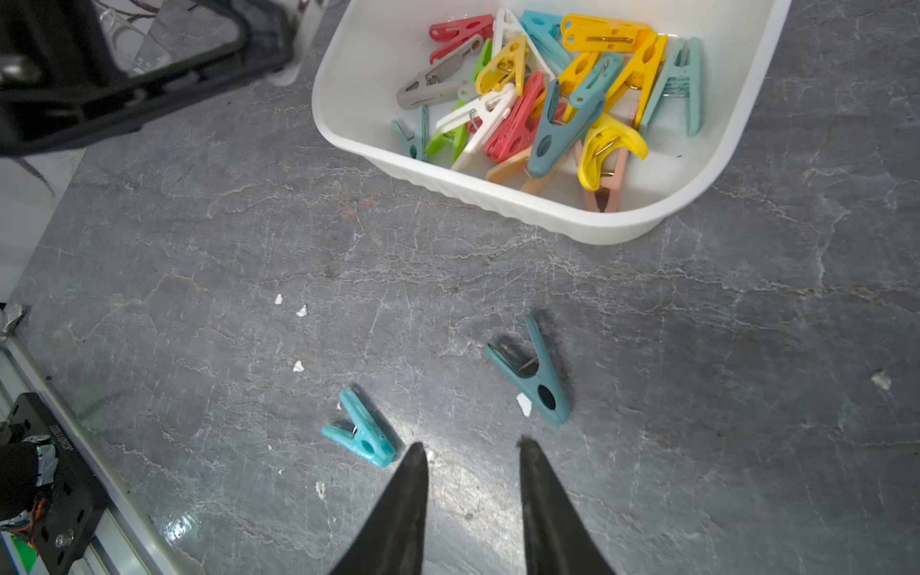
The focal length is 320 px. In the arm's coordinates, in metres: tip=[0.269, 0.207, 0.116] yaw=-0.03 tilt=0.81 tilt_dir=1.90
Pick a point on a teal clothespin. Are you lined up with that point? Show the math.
Teal clothespin: pixel (541, 388)
Going straight down, the gripper lands at: (529, 422)
Gap right in the picture ≈ 0.009 m
Gap up in the picture ≈ 0.018 m
Picture right, in the arm's axes = (cos(yaw), sin(yaw)) = (cos(-0.03), sin(-0.03)) = (1.000, -0.030)
Picture up, in the arm's axes = (-sin(yaw), cos(yaw)) = (0.030, 1.000)
Move = gap right · picture right + gap up · picture up = 0.009 · (1.000, -0.030) + 0.018 · (0.030, 1.000) = (0.010, 0.018) m
Target = tip + move = (0.269, 0.207) + (0.010, 0.018) = (0.279, 0.225) m
Distance to move = √(0.010² + 0.018²) = 0.021 m
Lined up (within 0.02 m)? 0.021 ≥ 0.02, so no
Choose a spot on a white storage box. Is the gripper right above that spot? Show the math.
White storage box: pixel (381, 46)
Going straight down, the gripper lands at: (529, 422)
Gap right in the picture ≈ -0.091 m
Gap up in the picture ≈ 0.246 m
Picture right, in the arm's axes = (cos(yaw), sin(yaw)) = (cos(-0.03), sin(-0.03)) = (1.000, -0.030)
Picture up, in the arm's axes = (-sin(yaw), cos(yaw)) = (0.030, 1.000)
Move = gap right · picture right + gap up · picture up = -0.091 · (1.000, -0.030) + 0.246 · (0.030, 1.000) = (-0.084, 0.249) m
Target = tip + move = (0.269, 0.207) + (-0.084, 0.249) = (0.185, 0.456) m
Distance to move = √((-0.084)² + 0.249²) = 0.263 m
Lined up (within 0.02 m)? 0.263 ≥ 0.02, so no
